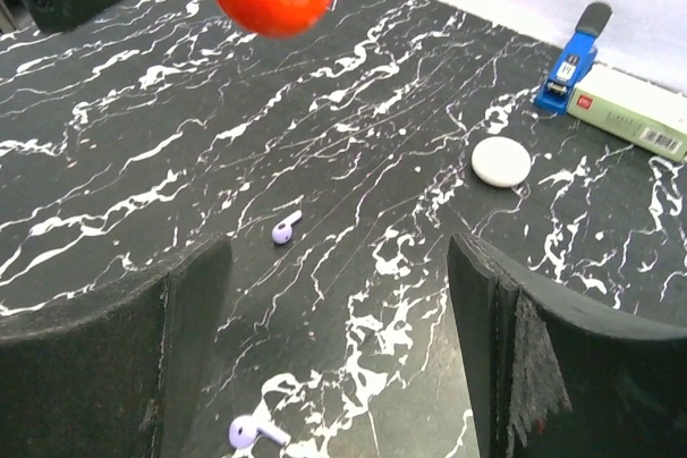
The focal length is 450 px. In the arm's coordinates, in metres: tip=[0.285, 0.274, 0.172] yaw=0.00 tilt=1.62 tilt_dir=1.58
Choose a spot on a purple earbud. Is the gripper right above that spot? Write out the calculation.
Purple earbud: pixel (283, 230)
Where the gripper would land: (338, 395)
Error right in the picture ≈ -0.042 m
Error up in the picture ≈ 0.109 m
Picture right, in the arm's axes = (cos(yaw), sin(yaw)) = (cos(0.00), sin(0.00)) = (1.000, 0.000)
Picture up, in the arm's axes = (-sin(yaw), cos(yaw)) = (0.000, 1.000)
Move = error right · picture right + error up · picture up = -0.042 · (1.000, 0.000) + 0.109 · (0.000, 1.000) = (-0.042, 0.109) m
New position = tip + move = (0.285, 0.274) + (-0.042, 0.109) = (0.243, 0.383) m
Distance to move = √((-0.042)² + 0.109²) = 0.117 m
Lined up (within 0.02 m)? 0.117 ≥ 0.02, so no
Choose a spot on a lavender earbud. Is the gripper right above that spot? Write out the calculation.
Lavender earbud: pixel (245, 429)
Where the gripper would land: (338, 395)
Error right in the picture ≈ -0.050 m
Error up in the picture ≈ -0.020 m
Picture right, in the arm's axes = (cos(yaw), sin(yaw)) = (cos(0.00), sin(0.00)) = (1.000, 0.000)
Picture up, in the arm's axes = (-sin(yaw), cos(yaw)) = (0.000, 1.000)
Move = error right · picture right + error up · picture up = -0.050 · (1.000, 0.000) + (-0.020) · (0.000, 1.000) = (-0.050, -0.020) m
New position = tip + move = (0.285, 0.274) + (-0.050, -0.020) = (0.235, 0.254) m
Distance to move = √((-0.050)² + (-0.020)²) = 0.054 m
Lined up (within 0.02 m)? 0.054 ≥ 0.02, so no
